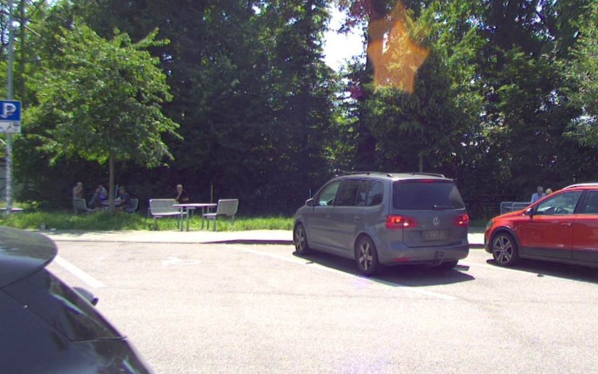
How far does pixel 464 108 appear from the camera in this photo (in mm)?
17637

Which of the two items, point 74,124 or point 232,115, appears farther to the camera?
point 232,115

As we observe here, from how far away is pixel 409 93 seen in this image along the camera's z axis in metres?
17.5

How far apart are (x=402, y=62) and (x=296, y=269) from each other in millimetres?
10351

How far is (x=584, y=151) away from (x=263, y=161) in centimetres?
1425

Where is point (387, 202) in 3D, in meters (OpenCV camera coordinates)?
(1.39, 0.23, 8.80)

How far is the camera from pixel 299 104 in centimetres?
2806

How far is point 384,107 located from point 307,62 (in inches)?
400

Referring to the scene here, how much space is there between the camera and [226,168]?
2807 centimetres

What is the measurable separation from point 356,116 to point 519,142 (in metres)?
7.49

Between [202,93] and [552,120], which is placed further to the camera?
[202,93]

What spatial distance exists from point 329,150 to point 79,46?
14028 mm

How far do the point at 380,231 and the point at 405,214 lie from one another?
486 mm

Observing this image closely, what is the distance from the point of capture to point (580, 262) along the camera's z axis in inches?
342

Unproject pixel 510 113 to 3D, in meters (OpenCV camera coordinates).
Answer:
(9.99, -3.34, 26.16)

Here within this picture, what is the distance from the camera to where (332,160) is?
1203 inches

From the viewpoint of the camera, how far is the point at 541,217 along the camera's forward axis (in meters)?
9.35

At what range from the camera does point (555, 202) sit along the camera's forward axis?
9718mm

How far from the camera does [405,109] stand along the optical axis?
698 inches

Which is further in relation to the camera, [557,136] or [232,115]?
[232,115]

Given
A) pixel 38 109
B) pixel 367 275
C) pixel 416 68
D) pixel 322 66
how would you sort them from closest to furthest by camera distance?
1. pixel 367 275
2. pixel 416 68
3. pixel 322 66
4. pixel 38 109

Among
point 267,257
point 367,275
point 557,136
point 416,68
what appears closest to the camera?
point 367,275

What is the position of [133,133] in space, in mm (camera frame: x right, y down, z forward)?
(-5068, -1611, 18268)
